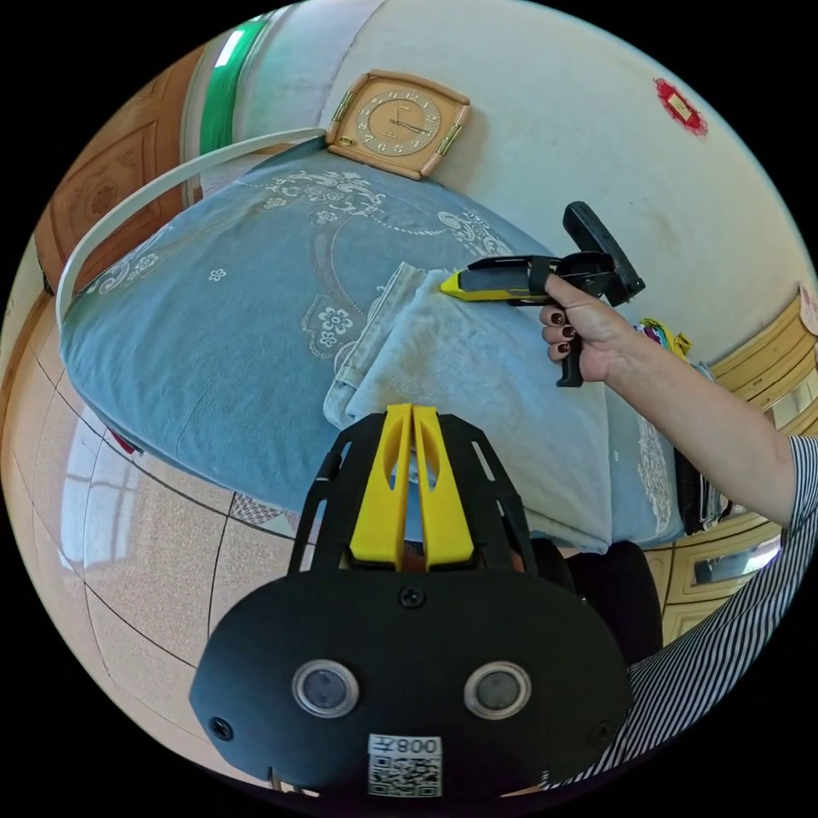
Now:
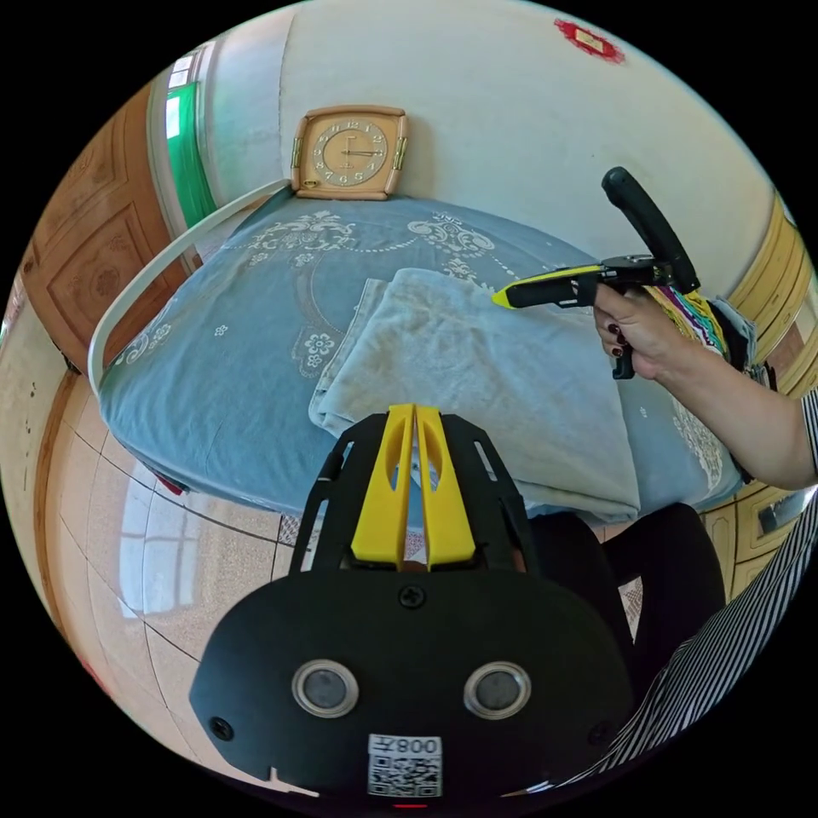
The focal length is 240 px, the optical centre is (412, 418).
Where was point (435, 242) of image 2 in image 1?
[463, 240]
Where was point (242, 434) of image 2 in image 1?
[229, 414]
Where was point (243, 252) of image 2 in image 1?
[258, 192]
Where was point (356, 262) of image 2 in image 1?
[383, 237]
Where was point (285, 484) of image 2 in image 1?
[280, 484]
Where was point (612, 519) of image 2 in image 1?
[585, 551]
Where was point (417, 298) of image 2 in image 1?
[451, 302]
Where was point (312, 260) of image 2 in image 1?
[335, 221]
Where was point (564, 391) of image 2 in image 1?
[569, 430]
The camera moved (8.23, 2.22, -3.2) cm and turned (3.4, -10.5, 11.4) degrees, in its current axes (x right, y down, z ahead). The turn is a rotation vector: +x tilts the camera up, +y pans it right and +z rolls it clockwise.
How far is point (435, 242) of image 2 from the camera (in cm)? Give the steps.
Same point in image 1: (463, 240)
Lens distortion: too large to triangulate
Depth ≈ 60.9 cm
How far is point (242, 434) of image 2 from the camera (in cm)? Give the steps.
Same point in image 1: (229, 414)
Lens distortion: too large to triangulate
Depth ≈ 28.4 cm
